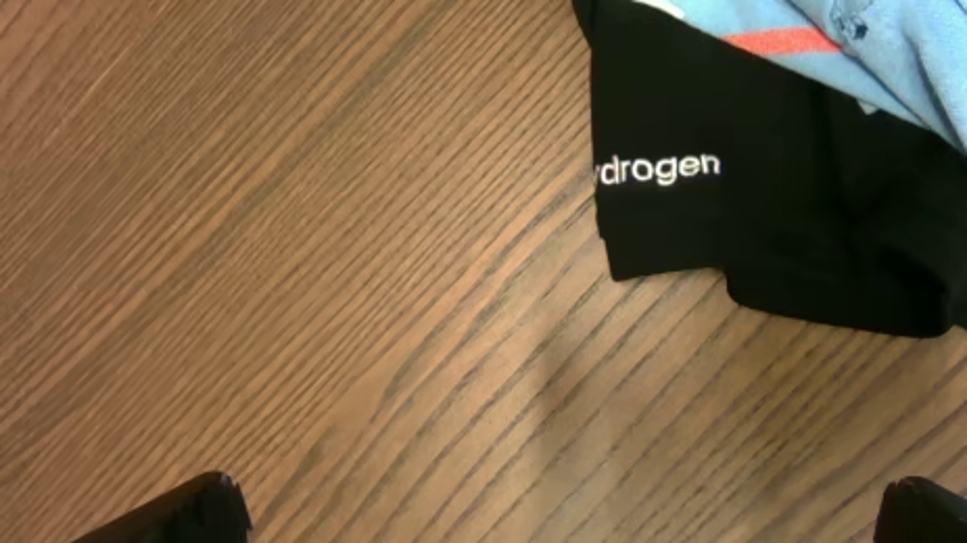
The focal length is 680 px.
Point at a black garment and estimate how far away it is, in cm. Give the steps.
Pixel: (828, 203)
Edges: (729, 288), (824, 86)
Span in pixels = √((824 - 729)² + (288 - 86)²) = 223 px
Real span ≈ 7.0 cm
Depth = focal length · real span / span in pixels = 680 · 7.0 / 223 = 21.3 cm
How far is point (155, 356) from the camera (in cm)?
26.5
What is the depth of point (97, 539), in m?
0.071
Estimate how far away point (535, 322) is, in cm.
23.8
